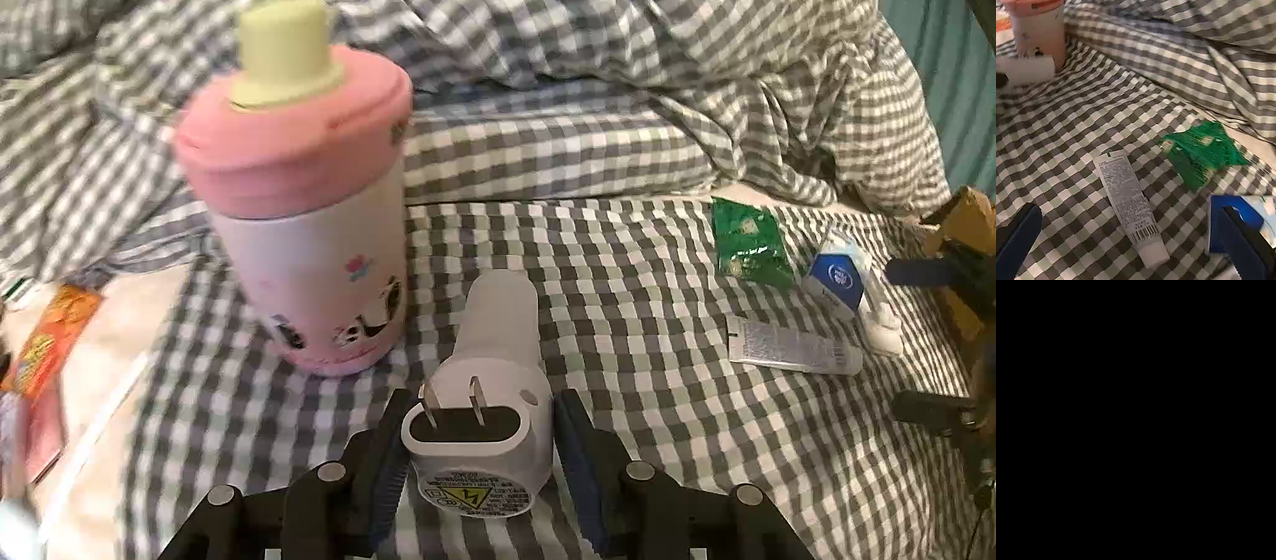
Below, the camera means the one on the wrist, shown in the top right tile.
**Question:** From this photo, how wide is the white tube located at [1126, 193] (cm)?
**Answer:** approximately 2.8 centimeters

**Question:** At what distance from the camera does the white tube located at [1126, 193] appear (cm)?
**Answer:** approximately 18.0 centimeters

**Question:** Distance of the green packet located at [1202, 151] from the lens (cm)?
**Answer:** approximately 19.9 centimeters

**Question:** Compute the depth of the adapter located at [1029, 70] in camera coordinates. Report lengths in cm.
**Answer:** approximately 21.8 centimeters

